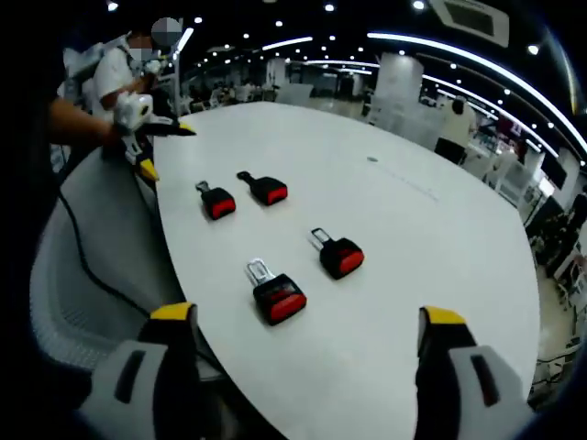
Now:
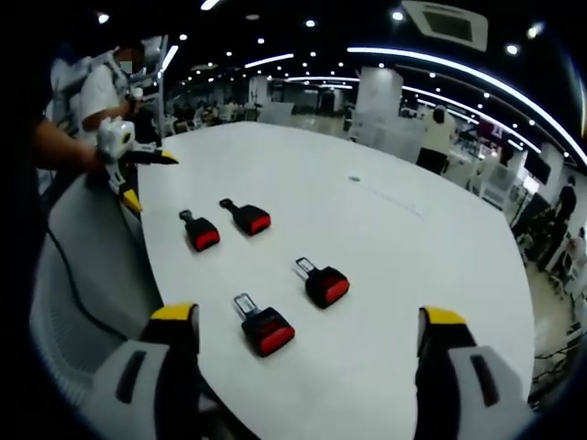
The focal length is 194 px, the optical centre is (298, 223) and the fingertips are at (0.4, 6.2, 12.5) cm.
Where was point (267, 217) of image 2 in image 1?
[284, 188]
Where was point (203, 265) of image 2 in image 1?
[218, 233]
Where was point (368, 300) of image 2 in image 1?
[381, 275]
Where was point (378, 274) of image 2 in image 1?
[393, 250]
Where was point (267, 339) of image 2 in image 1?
[278, 306]
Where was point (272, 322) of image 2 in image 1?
[284, 289]
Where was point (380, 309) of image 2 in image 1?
[394, 284]
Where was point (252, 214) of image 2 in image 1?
[270, 185]
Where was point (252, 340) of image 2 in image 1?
[263, 307]
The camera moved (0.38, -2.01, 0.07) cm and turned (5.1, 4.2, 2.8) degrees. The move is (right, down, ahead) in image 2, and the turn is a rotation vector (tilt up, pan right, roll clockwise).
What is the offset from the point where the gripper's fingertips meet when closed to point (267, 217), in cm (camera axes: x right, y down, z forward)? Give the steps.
Same point in image 1: (284, 188)
Lens distortion: small
Corrected for the turn = (284, 188) rotated by (-5.1, -4.2, -2.8) degrees = (269, 206)
Disparity in y = 206 - 217 = -11 px
Pixels from centre = 206 - 223 = -17 px
Depth = (focal length * move down - pixels from centre * move ahead) / disparity = (194 * (-2.01) - (-17) * 0.07) / (-11) = (-389.94 - (-1.19)) / (-11) = -388.75 / (-11) = 35.3 cm
Right of the camera: about -5.8 cm
Down from the camera: about -1.0 cm
Offset = (right, down, depth) - fingertips = (-5.8, -1.0, 35.3) - (0.4, 6.2, 12.5) = (-6.2, -7.2, 22.8) cm
If I closed now, would that point be between the fingertips? no
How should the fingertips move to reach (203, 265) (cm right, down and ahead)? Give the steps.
Same point in image 1: (218, 233)
Lens distortion: too large to triangulate
Depth: about 28.5 cm
Right of the camera: about -15.6 cm
Down from the camera: about 6.9 cm
Offset = (right, down, depth) - fingertips = (-15.6, 6.9, 28.5) - (0.4, 6.2, 12.5) = (-16.0, 0.7, 16.0) cm
If I closed now, would that point be between the fingertips? no
